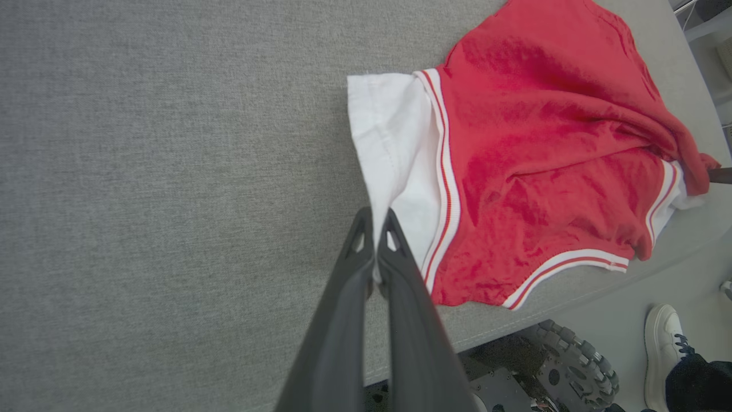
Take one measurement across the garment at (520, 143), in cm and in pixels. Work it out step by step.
True size ≈ 21.3 cm
Opposite edges: (468, 32), (578, 265)
Apparent size = sqrt((578 - 468)^2 + (265 - 32)^2) = 258 px
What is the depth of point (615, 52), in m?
0.285
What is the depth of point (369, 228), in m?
0.093
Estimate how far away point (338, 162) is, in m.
0.176
